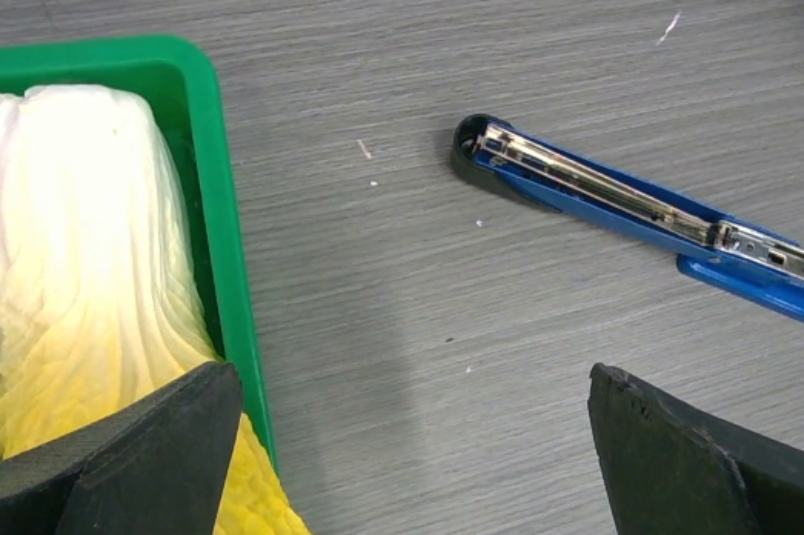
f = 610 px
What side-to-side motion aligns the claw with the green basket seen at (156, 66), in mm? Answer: left by 96 millimeters
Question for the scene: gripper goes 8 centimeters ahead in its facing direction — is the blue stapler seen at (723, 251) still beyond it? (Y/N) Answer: Y
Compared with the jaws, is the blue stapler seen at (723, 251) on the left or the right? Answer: right
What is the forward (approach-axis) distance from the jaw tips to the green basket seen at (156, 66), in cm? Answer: 12.9 centimeters
